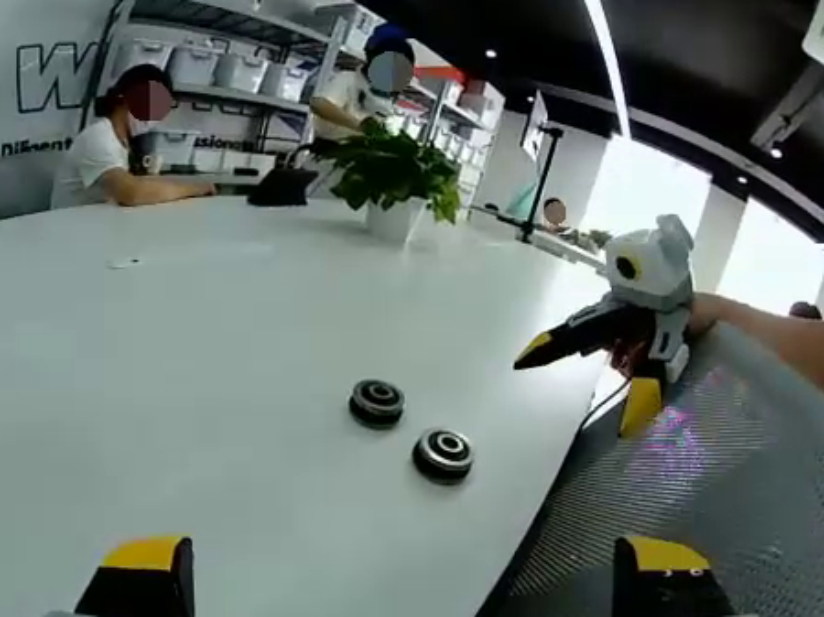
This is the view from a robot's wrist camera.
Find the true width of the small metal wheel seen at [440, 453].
1.6 inches
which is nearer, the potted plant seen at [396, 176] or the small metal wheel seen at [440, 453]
the small metal wheel
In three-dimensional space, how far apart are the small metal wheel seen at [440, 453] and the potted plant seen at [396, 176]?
30.6 inches
